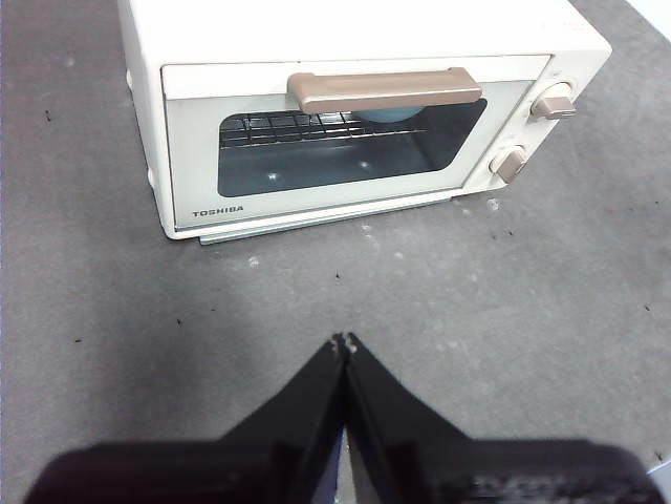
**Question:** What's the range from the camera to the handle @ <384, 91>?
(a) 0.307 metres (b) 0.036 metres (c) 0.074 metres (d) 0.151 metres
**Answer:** (a)

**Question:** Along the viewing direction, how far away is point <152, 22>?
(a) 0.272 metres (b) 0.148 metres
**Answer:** (a)

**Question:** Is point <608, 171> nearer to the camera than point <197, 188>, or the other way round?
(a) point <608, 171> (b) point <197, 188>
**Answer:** (b)

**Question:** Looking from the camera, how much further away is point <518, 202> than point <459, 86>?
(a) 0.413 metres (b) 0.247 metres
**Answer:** (b)

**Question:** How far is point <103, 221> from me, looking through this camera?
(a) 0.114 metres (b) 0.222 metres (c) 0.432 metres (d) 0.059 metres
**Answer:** (c)

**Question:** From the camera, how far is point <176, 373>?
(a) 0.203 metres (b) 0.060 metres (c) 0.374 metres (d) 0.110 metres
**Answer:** (c)

